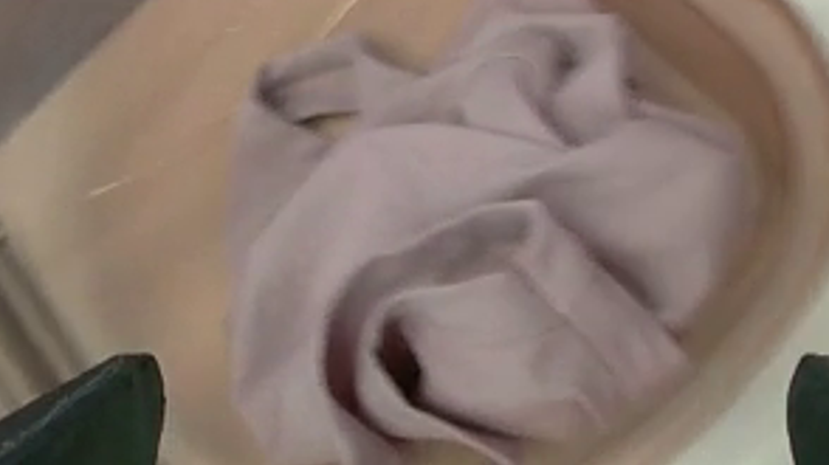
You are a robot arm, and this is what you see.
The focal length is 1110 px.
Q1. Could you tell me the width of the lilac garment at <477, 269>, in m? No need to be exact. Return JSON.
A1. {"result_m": 0.21}

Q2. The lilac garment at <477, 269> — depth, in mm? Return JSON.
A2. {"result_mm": 414}

